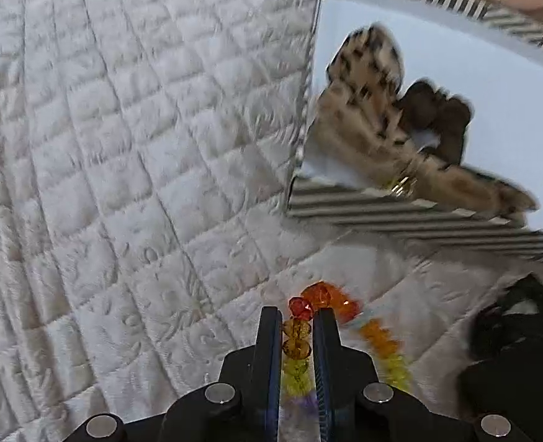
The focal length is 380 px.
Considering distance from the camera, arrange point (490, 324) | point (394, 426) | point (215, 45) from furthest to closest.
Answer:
point (215, 45) → point (490, 324) → point (394, 426)

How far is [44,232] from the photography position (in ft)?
0.564

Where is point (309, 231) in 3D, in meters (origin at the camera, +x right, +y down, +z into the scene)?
(0.018, 0.005, 0.185)

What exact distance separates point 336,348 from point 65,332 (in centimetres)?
12.3

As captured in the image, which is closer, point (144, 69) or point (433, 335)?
point (433, 335)

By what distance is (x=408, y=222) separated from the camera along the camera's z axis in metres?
0.172

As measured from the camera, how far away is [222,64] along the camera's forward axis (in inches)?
9.47

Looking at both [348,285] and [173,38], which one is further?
[173,38]

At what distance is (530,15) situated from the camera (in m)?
0.344

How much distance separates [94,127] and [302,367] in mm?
176

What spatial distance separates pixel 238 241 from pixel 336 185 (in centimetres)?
5.4

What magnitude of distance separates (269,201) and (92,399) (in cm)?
12.6

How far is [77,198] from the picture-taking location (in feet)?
0.603

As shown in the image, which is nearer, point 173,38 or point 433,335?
point 433,335

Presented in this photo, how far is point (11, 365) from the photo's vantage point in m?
0.139

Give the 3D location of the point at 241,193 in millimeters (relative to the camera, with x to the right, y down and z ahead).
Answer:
(-15, -14, 192)

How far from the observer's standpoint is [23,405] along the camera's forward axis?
5.19 inches

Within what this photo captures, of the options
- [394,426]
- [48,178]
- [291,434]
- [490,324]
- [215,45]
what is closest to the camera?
[394,426]

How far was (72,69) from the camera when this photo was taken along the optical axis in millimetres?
230

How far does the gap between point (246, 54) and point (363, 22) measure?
0.336ft

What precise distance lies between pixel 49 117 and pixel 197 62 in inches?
4.13

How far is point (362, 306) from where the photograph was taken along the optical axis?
169mm

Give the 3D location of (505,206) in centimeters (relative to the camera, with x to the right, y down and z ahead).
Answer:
(12.2, -0.8, 17.4)
